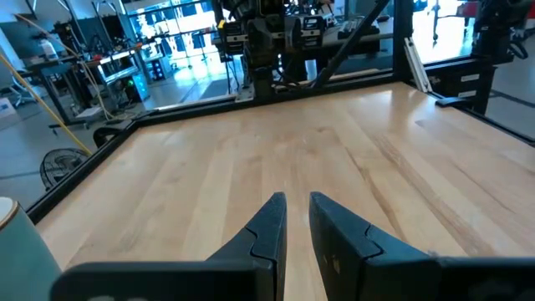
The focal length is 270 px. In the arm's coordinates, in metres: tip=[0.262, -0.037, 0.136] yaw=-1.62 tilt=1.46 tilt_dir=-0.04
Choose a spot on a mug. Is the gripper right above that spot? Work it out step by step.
Mug: at (30, 271)
Spot straight below the gripper: below the picture
Error right in the picture ~ -0.220 m
Error up in the picture ~ 0.063 m
Picture right, in the arm's axes = (cos(yaw), sin(yaw)) = (cos(-1.62), sin(-1.62)) = (-0.049, -0.999)
Picture up, in the arm's axes = (-sin(yaw), cos(yaw)) = (0.999, -0.049)
Move = error right * picture right + error up * picture up = -0.220 * (-0.049, -0.999) + 0.063 * (0.999, -0.049) = (0.074, 0.217) m
New position = tip + move = (0.262, -0.037) + (0.074, 0.217) = (0.336, 0.180) m
Length of the move = sqrt(0.074**2 + 0.217**2) = 0.229 m
Lined up (within 0.02 m)? 0.229 >= 0.02, so no
